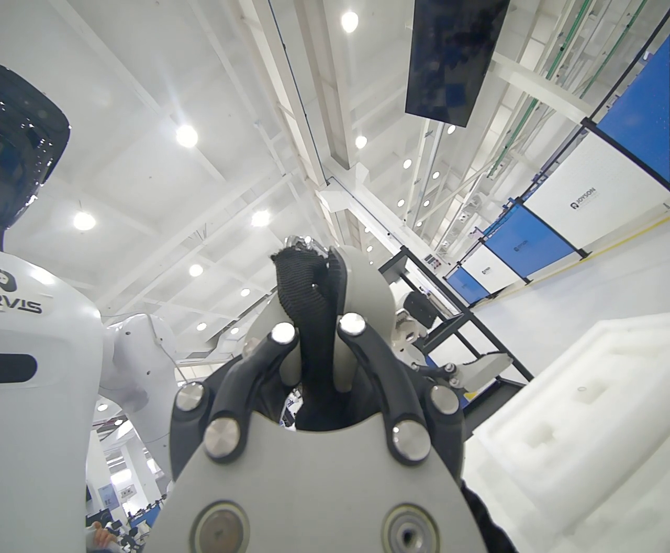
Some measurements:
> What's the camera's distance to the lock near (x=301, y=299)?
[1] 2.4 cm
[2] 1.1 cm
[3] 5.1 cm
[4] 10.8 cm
4
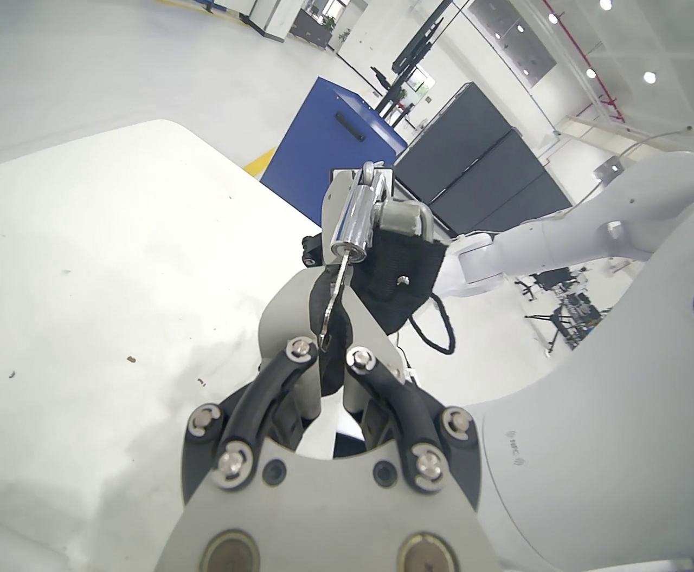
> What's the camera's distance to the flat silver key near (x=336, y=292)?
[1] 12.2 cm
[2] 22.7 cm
1
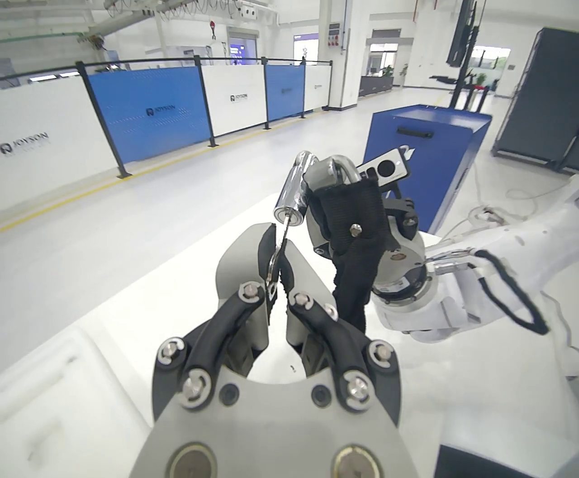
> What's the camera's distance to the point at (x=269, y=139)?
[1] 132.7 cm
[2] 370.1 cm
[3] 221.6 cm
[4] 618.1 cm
2
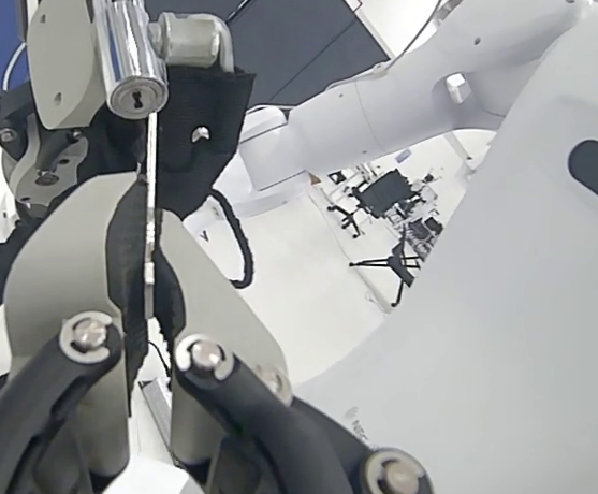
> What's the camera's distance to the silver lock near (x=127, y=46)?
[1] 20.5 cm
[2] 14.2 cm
2
